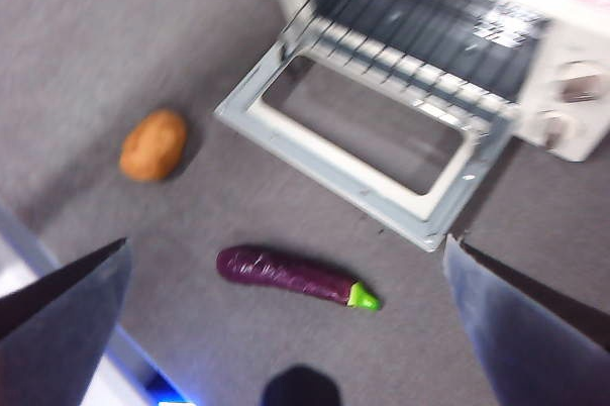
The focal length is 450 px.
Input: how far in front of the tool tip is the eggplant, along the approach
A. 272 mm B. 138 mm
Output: A. 272 mm
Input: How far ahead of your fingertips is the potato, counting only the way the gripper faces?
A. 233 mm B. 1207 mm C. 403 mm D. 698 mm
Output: C. 403 mm
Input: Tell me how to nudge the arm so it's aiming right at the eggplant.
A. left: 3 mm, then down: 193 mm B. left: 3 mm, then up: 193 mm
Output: A. left: 3 mm, then down: 193 mm
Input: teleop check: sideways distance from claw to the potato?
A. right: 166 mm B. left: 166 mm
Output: B. left: 166 mm
